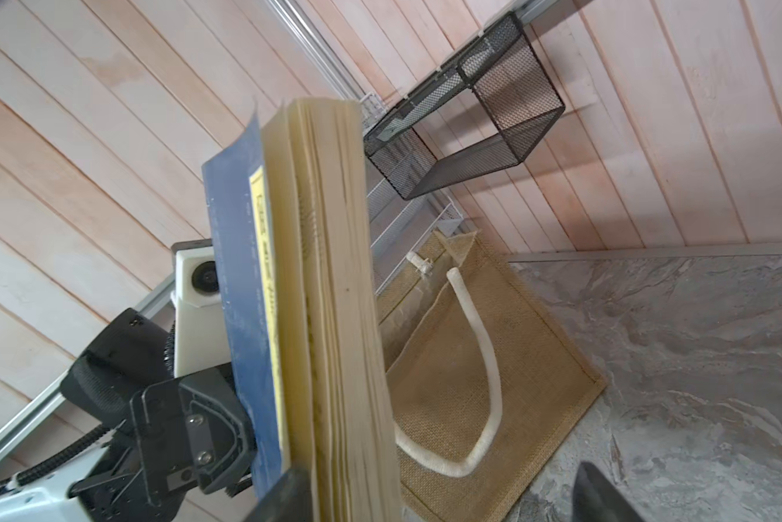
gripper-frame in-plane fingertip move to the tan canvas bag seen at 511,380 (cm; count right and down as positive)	(7.4, 22.5)
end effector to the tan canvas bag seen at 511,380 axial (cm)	28.6
